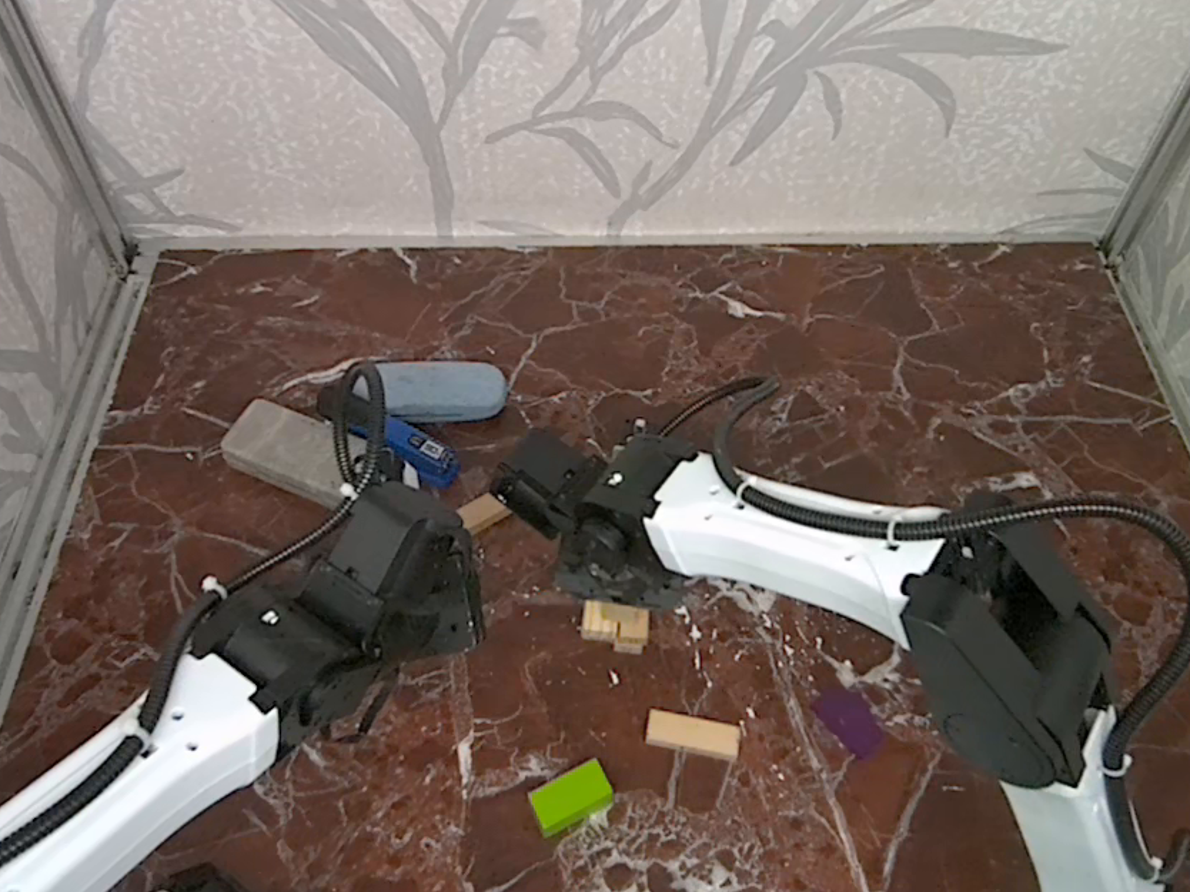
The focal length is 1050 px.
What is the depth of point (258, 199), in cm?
123.2
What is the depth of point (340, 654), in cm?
57.4
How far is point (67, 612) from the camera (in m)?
0.949
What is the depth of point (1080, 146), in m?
1.191
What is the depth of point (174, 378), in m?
1.121
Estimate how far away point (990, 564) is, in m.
0.571
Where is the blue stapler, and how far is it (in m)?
(351, 411), 1.039 m
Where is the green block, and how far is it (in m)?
(578, 795), 0.826 m
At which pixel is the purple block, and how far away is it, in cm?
(861, 728), 87.9 cm
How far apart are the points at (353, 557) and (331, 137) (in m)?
0.671
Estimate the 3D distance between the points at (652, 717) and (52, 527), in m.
0.613
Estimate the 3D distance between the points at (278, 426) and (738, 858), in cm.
57.4
